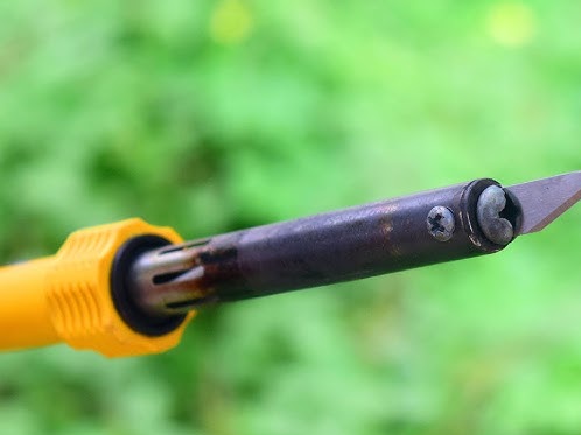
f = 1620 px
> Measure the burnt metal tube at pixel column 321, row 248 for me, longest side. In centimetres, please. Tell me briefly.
Estimated 6.6 centimetres.
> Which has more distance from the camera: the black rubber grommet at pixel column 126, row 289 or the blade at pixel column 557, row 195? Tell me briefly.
Looks like the black rubber grommet.
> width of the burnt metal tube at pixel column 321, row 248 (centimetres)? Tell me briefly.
My estimate is 1.2 centimetres.
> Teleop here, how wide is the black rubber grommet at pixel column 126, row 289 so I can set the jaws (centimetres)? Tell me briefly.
Best guess: 1.8 centimetres.
